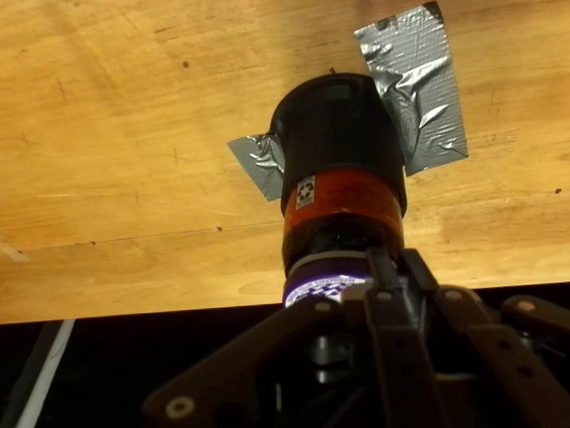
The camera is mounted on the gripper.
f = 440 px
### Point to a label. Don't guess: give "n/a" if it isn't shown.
(x=354, y=194)

